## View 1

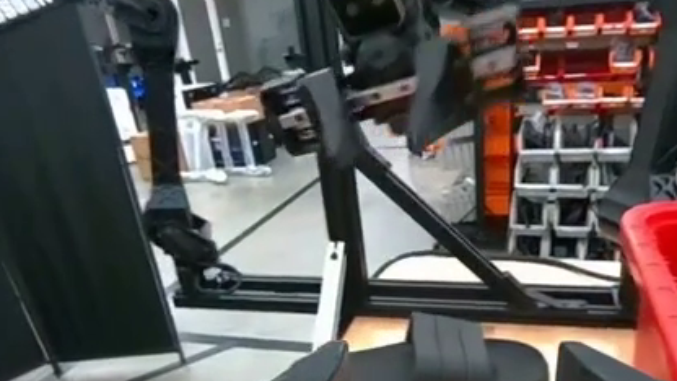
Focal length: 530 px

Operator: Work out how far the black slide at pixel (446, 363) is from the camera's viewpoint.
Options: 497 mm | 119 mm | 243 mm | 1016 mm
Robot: 497 mm
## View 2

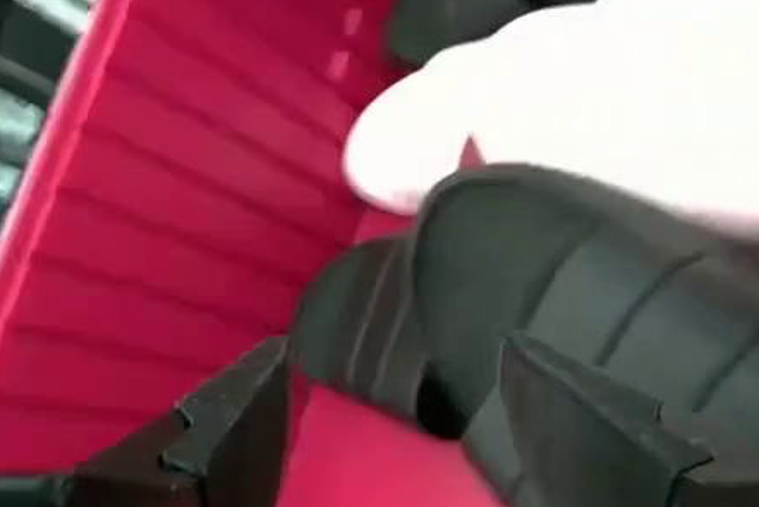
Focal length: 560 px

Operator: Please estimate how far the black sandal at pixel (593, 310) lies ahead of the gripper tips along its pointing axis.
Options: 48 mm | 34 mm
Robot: 48 mm
